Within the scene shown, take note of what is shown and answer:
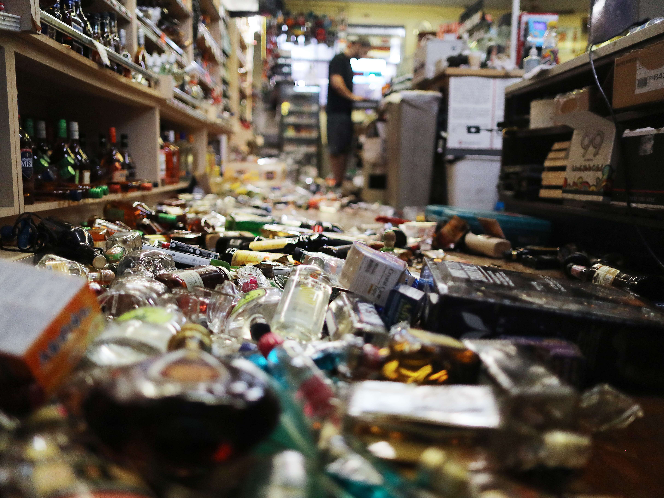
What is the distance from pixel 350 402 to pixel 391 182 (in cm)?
465

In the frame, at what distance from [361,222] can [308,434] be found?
10.2 feet

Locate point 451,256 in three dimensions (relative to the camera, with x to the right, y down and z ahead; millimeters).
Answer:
(613, 40, 2380)

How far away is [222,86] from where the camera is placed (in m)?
6.26

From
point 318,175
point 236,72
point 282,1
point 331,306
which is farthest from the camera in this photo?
point 318,175

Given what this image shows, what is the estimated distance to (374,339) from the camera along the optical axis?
3.12ft

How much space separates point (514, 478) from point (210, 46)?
542 cm

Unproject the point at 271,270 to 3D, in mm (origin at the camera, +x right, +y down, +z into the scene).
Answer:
(-215, 76, 1637)

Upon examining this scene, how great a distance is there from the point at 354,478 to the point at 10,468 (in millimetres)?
407

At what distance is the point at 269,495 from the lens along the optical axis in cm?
51

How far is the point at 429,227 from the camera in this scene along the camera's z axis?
8.64 ft

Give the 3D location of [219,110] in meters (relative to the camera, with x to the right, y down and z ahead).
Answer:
(-1.40, -1.73, 5.78)

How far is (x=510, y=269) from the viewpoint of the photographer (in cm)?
201

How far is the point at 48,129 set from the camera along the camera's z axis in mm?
2556

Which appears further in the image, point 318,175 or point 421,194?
point 318,175

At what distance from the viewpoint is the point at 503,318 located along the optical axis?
978mm

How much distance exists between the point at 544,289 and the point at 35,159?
2.13m

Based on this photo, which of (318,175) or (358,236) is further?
(318,175)

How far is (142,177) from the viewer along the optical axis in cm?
331

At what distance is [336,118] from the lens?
650 cm

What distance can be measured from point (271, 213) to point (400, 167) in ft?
5.70

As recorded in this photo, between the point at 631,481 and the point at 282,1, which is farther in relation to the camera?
the point at 282,1

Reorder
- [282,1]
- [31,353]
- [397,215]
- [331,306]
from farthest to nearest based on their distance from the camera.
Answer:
[282,1], [397,215], [331,306], [31,353]
